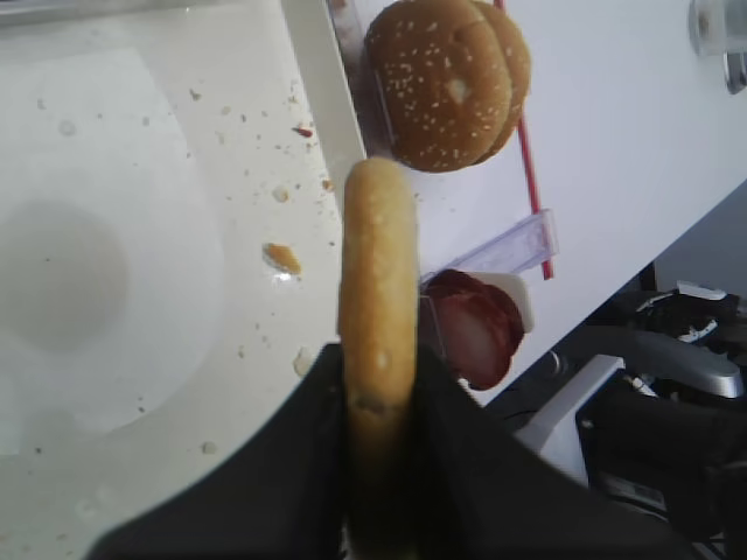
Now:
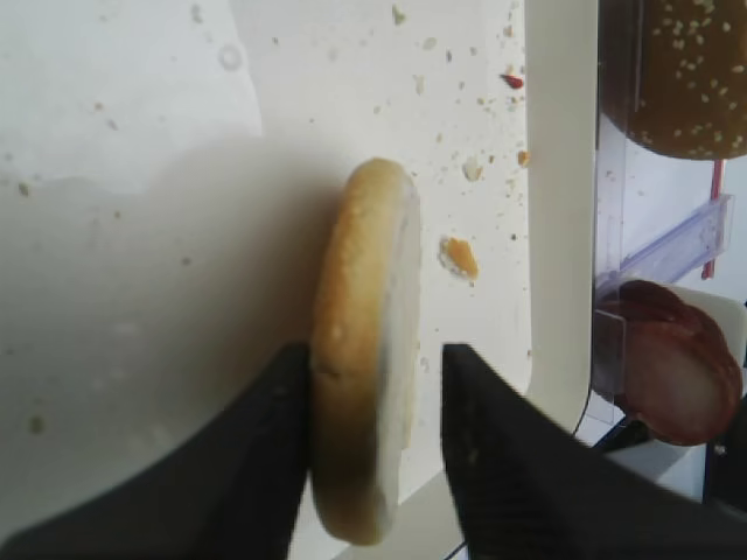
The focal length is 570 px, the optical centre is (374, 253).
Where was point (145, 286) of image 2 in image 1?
[19, 277]
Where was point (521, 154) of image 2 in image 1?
[324, 182]
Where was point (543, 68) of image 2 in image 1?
[324, 121]
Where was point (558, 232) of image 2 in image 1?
hidden
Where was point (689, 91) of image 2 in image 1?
[416, 124]
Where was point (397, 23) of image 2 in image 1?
[195, 99]
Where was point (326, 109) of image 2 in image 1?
[147, 157]
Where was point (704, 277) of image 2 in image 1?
[546, 277]
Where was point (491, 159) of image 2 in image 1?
[298, 186]
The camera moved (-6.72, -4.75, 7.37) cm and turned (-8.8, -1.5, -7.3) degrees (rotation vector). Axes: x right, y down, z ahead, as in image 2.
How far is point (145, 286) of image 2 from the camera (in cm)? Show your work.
Match in image 1: (19, 277)
Lens distortion: small
Without the rotation = (19, 277) rotated by (8.8, 1.5, 7.3) degrees = (41, 145)
Disparity in y = 145 − 286 = -141 px
Pixels from centre = 145 − 253 = -108 px
Depth = (focal length × move down − pixels from centre × move ahead) / disparity = (570 × (-4.75) − (-108) × 7.37) / (-141) = (-2707.5 − (-795.96)) / (-141) = -1911.54 / (-141) = 13.6 cm
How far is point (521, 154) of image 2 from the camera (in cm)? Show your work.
Match in image 1: (324, 182)
Lens distortion: small
Without the rotation = (324, 182) rotated by (8.8, 1.5, 7.3) degrees = (353, 86)
Disparity in x = 353 − 521 = -168 px
Pixels from centre = 353 − 374 = -21 px
Depth = (focal length × move right − pixels from centre × move ahead) / disparity = (570 × (-6.72) − (-21) × 7.37) / (-168) = (-3830.4 − (-154.77)) / (-168) = -3675.63 / (-168) = 21.9 cm
